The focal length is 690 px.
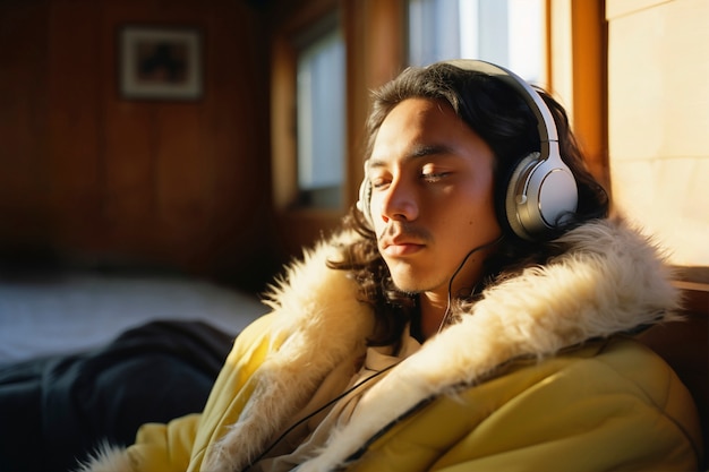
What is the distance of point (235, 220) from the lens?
4109 mm

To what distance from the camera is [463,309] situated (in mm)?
867

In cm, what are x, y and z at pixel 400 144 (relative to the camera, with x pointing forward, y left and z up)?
(90, -6, 12)

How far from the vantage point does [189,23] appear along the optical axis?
13.0 ft

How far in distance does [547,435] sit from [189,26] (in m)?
3.75

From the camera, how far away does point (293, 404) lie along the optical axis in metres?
0.98

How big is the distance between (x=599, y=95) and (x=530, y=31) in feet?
1.61

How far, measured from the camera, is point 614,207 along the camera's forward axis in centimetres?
107

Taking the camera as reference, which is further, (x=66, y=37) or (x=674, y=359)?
(x=66, y=37)

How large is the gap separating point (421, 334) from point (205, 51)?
11.0ft

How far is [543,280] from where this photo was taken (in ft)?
2.45

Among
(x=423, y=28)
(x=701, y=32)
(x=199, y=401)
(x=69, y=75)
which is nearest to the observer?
(x=701, y=32)

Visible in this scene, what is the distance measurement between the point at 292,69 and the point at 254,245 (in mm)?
1049

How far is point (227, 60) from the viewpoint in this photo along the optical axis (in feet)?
13.2

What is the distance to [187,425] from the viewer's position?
1.15 m

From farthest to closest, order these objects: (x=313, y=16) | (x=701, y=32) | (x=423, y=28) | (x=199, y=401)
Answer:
1. (x=313, y=16)
2. (x=423, y=28)
3. (x=199, y=401)
4. (x=701, y=32)

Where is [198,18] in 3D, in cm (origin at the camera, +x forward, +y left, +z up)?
(396, 89, 124)

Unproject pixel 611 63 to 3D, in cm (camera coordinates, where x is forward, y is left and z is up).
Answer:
(109, -40, 27)

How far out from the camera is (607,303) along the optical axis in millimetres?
709

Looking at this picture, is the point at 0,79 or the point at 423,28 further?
the point at 0,79

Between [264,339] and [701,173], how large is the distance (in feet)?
2.18

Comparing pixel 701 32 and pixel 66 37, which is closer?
pixel 701 32

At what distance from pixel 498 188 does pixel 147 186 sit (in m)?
3.40
